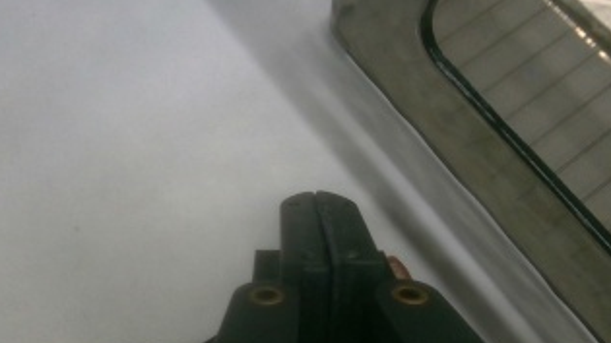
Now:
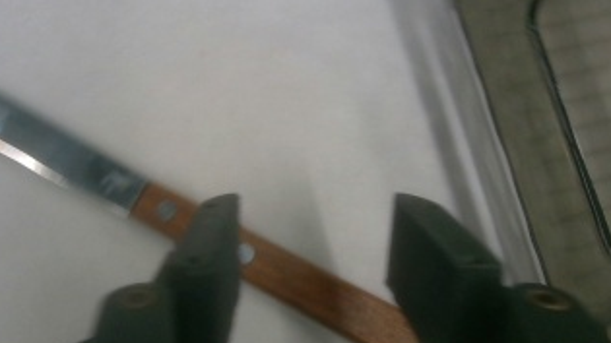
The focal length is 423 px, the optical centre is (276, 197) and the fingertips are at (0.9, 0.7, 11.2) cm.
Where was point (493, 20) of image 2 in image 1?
[391, 50]
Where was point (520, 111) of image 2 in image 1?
[468, 141]
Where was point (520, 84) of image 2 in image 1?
[456, 115]
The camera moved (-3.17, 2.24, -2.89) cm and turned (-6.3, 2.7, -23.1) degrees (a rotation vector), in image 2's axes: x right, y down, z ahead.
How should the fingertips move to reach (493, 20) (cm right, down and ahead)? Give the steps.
Same point in image 1: (391, 50)
Lens distortion: small
Corrected for the turn = (391, 50) rotated by (6.3, -2.7, 23.1) degrees = (433, 55)
Parallax in x = 433 - 493 = -60 px
Pixels from centre = 433 - 276 = 157 px
Depth = (focal length * move right - pixels from centre * move ahead) / parallax = (423 * (-3.17) - 157 * (-2.89)) / (-60) = (-1340.91 - (-453.73)) / (-60) = -887.18 / (-60) = 14.8 cm
Right of the camera ≈ 7.7 cm
Down from the camera ≈ -6.3 cm
From the fingertips = (right, down, depth) - fingertips = (7.7, -6.3, 14.8) - (0.9, 0.7, 11.2) = (6.8, -7.0, 3.6) cm
Is that point where the fingertips would close? no
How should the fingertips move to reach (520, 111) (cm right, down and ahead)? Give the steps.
Same point in image 1: (468, 141)
Lens distortion: small
Corrected for the turn = (468, 141) rotated by (6.3, -2.7, 23.1) degrees = (462, 172)
Parallax in y = 172 - 111 = 61 px
Pixels from centre = 172 - 197 = -25 px
Depth = (focal length * move down - pixels from centre * move ahead) / parallax = (423 * 2.24 - (-25) * (-2.89)) / 61 = (947.52 - 72.25) / 61 = 875.27 / 61 = 14.3 cm
Right of the camera = (x - centre x) * depth / focal length = (520 - 276) * 14.3 / 423 = 8.2 cm
Down from the camera = (y - centre y) * depth / focal length = (111 - 197) * 14.3 / 423 = -2.9 cm
From the fingertips = (right, down, depth) - fingertips = (8.2, -2.9, 14.3) - (0.9, 0.7, 11.2) = (7.3, -3.6, 3.1) cm
Is that point where the fingertips would close? no
